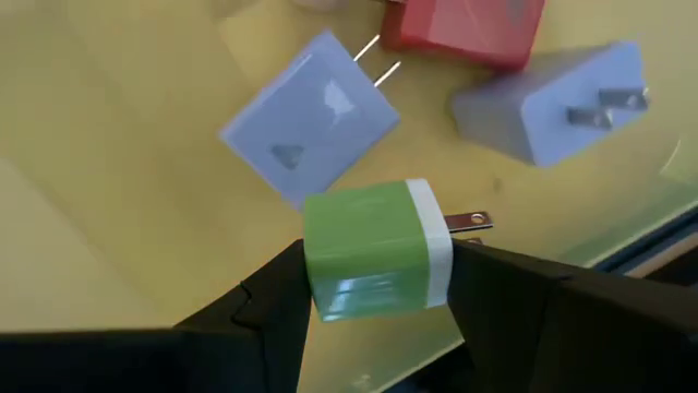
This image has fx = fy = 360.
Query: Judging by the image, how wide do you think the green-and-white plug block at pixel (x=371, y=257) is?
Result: 38 mm
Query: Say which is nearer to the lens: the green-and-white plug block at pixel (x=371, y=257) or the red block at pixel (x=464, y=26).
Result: the green-and-white plug block
